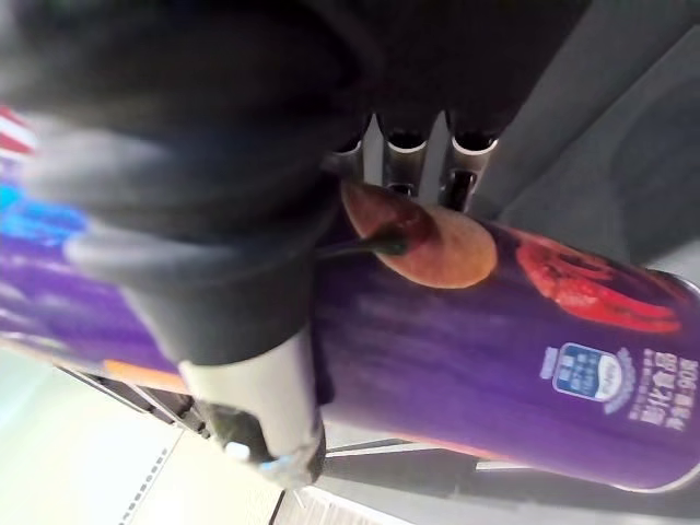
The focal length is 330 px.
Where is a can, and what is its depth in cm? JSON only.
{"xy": [499, 341], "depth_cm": 8.6}
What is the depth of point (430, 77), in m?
0.069
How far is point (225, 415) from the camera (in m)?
0.077
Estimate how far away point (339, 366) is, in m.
0.087
